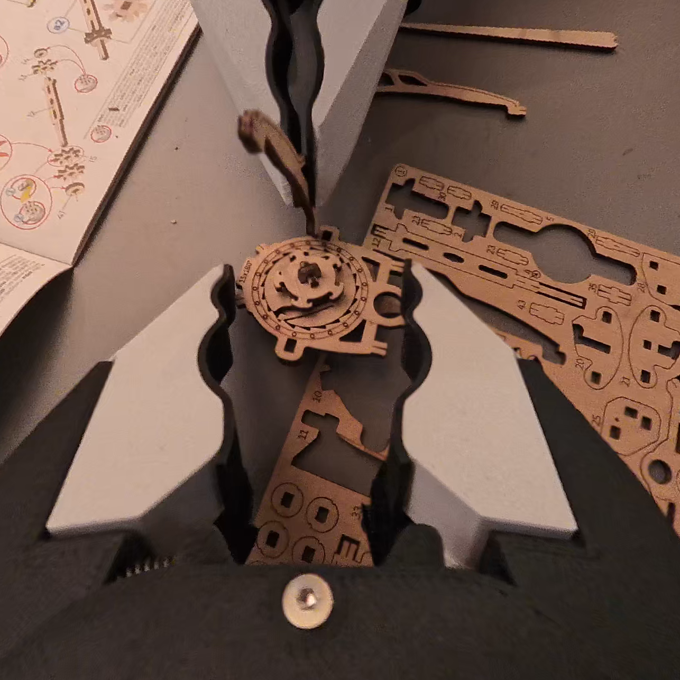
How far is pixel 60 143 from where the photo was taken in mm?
164

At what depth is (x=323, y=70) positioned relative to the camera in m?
0.111

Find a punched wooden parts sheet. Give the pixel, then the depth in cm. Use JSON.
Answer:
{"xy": [637, 346], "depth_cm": 16.0}

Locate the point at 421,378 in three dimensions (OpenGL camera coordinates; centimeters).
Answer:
(1.8, -0.8, -9.7)

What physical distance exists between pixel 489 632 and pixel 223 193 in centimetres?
16.1

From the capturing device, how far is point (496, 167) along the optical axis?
0.176 meters

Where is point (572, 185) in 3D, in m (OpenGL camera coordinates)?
(0.095, 0.065, -0.176)

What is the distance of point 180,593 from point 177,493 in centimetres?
1.7

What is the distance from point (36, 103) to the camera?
167 millimetres

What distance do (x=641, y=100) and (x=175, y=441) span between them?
23.4cm

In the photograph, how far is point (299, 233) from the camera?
164 mm

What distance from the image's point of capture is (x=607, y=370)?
0.158 meters

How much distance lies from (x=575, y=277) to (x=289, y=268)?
0.111m

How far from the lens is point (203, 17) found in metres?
0.111

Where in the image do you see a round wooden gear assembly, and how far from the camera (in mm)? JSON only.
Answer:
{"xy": [308, 294], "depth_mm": 134}

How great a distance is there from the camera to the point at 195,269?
159 millimetres
